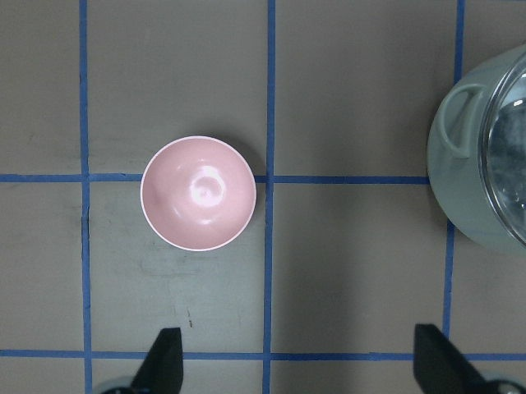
How much should the hand move in the plane perpendicular to the gripper's axis to point right at the bowl at [198, 185]?
0.099 m left, 0.039 m up
How far should I advance the hand so its fingertips are level with the bowl at [198, 185]?
about 0.336 m
